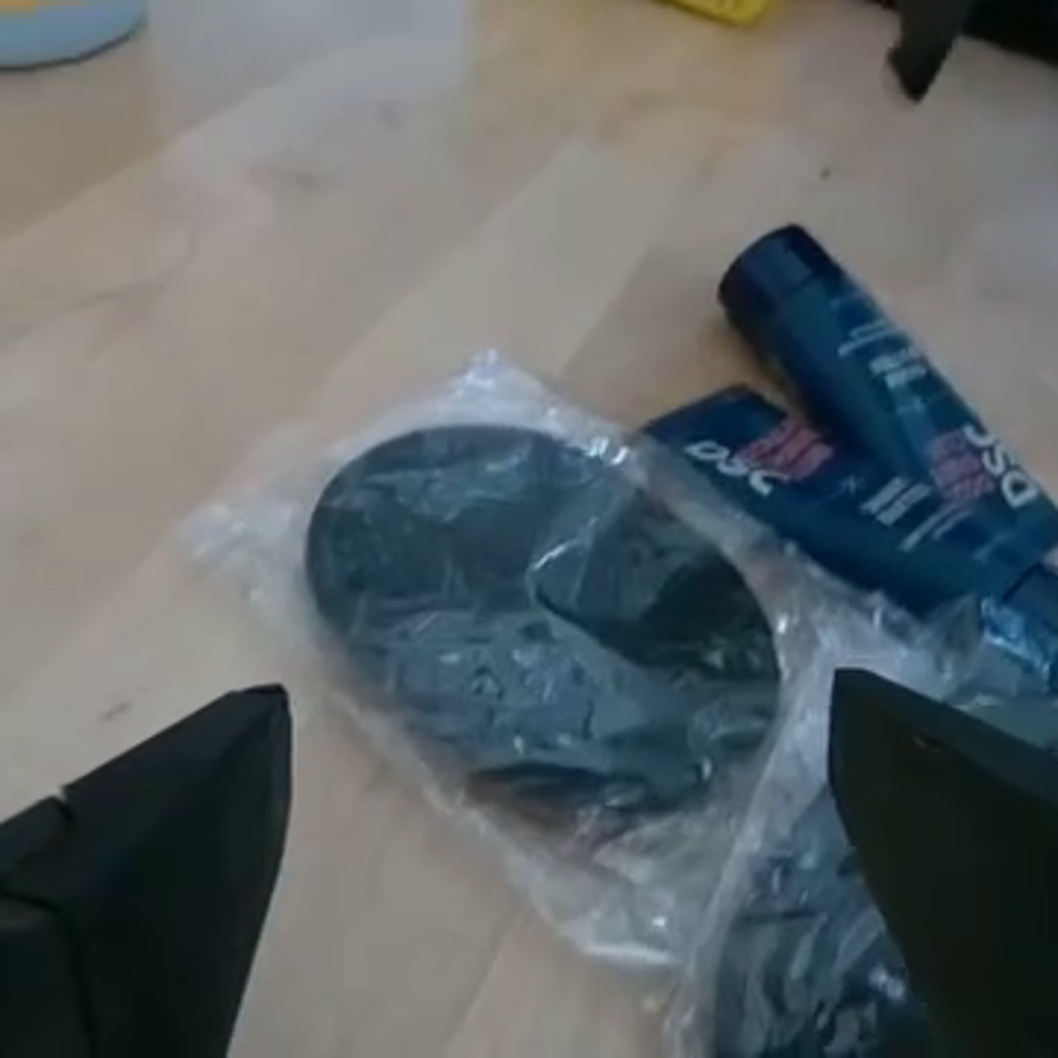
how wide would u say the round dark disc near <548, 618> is About 9.7 cm.
